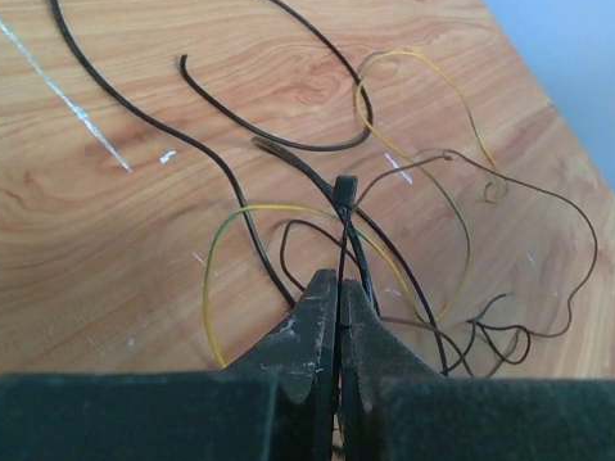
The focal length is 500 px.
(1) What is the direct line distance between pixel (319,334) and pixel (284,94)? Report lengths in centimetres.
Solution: 20.7
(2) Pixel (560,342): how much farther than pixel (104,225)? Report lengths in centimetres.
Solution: 16.6
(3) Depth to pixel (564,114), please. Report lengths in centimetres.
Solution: 64.3
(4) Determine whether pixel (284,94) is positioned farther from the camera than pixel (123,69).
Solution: Yes
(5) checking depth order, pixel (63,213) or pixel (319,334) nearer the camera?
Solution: pixel (319,334)
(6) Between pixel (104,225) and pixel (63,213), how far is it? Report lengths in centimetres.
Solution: 1.4
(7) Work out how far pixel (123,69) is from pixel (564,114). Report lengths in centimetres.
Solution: 60.3
